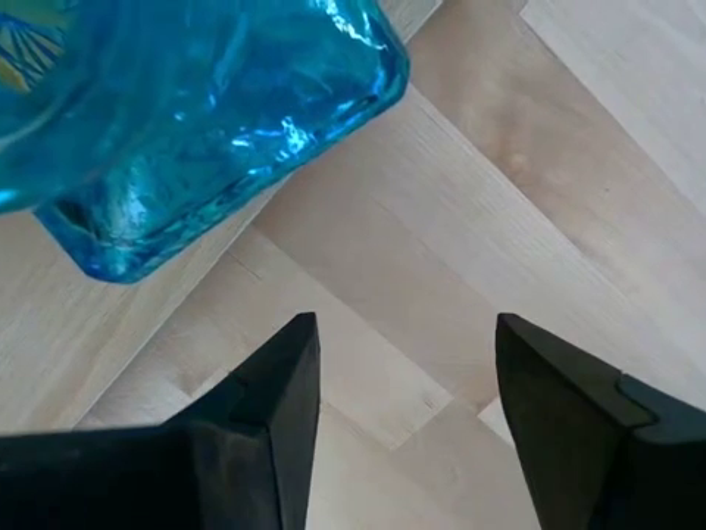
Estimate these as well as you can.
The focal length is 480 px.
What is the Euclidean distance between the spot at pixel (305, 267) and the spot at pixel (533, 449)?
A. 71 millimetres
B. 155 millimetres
B
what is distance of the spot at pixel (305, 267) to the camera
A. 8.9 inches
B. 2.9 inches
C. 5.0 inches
A
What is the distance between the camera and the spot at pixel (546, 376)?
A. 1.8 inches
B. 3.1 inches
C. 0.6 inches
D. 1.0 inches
B
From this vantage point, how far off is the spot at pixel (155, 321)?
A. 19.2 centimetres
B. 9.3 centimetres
A
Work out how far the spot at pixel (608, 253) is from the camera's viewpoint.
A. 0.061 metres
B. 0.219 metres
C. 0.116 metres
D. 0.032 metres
B
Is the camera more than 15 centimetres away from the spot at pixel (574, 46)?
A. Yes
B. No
A
